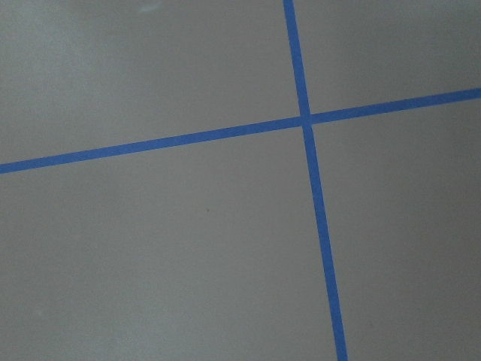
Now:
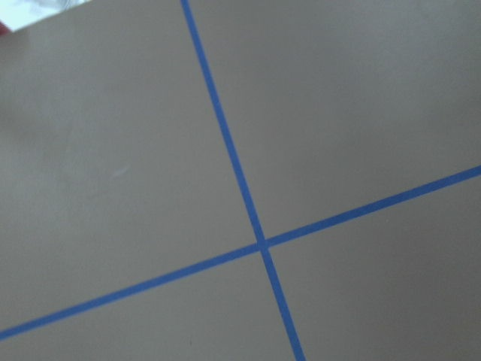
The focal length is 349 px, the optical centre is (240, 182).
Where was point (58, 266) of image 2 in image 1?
[66, 107]
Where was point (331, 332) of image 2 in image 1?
[363, 224]
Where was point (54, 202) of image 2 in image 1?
[67, 32]
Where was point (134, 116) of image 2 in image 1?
out of view
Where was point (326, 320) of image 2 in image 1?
[361, 212]
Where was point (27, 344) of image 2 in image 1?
[25, 187]
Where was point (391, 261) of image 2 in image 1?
[448, 161]
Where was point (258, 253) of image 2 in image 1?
[300, 127]
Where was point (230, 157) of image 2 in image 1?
[286, 10]
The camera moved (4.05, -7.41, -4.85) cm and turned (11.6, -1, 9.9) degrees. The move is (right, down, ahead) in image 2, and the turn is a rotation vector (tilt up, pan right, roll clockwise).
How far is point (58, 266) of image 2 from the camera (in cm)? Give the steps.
Same point in image 1: (66, 107)
Lens distortion: small
With the camera's turn undone = (66, 107) rotated by (-11.6, 1, -9.9) degrees = (72, 208)
Parallax in y = 208 - 266 = -58 px
Pixels from centre = 208 - 182 = 26 px
Depth = (focal length * move down - pixels from centre * move ahead) / parallax = (349 * (-7.41) - 26 * (-4.85)) / (-58) = (-2586.09 - (-126.1)) / (-58) = -2459.99 / (-58) = 42.4 cm
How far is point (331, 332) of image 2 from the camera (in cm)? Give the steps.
Same point in image 1: (363, 224)
Lens distortion: small
With the camera's turn undone = (363, 224) rotated by (-11.6, 1, -9.9) degrees = (387, 275)
Parallax in y = 275 - 332 = -57 px
Pixels from centre = 275 - 182 = 93 px
Depth = (focal length * move down - pixels from centre * move ahead) / parallax = (349 * (-7.41) - 93 * (-4.85)) / (-57) = (-2586.09 - (-451.05)) / (-57) = -2135.04 / (-57) = 37.5 cm
